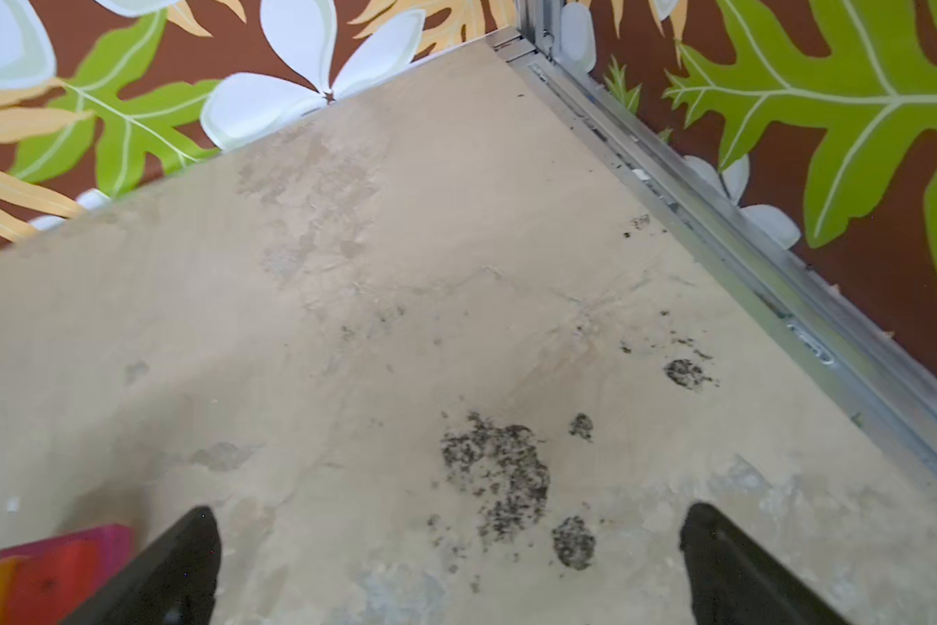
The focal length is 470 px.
(1) How would the gripper need to translate, in its own coordinates, for its tips to touch the red block near x=55, y=582? No need to be exact.
Solution: 0.16 meters left; 0.11 meters down; 0.06 meters forward
